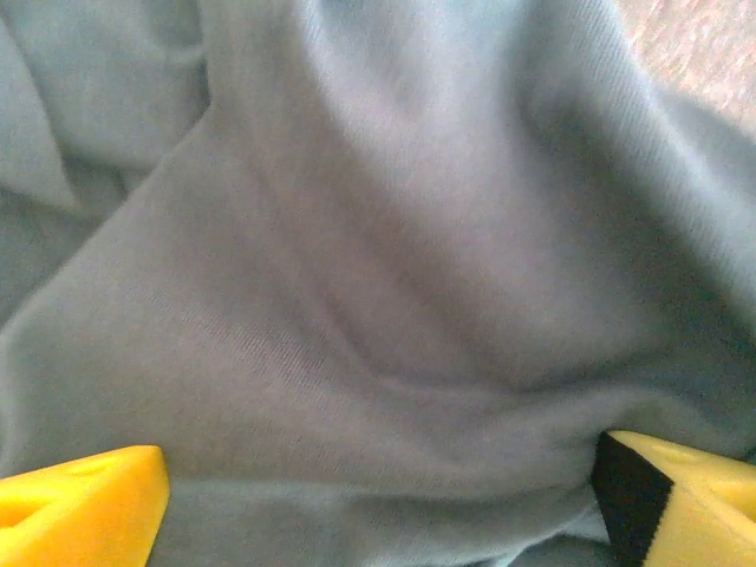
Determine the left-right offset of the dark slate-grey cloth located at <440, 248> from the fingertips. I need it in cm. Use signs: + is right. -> +1.2
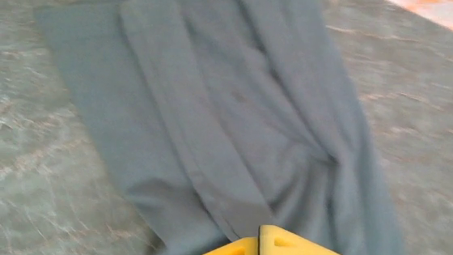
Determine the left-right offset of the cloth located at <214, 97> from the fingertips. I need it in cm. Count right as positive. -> -3.7
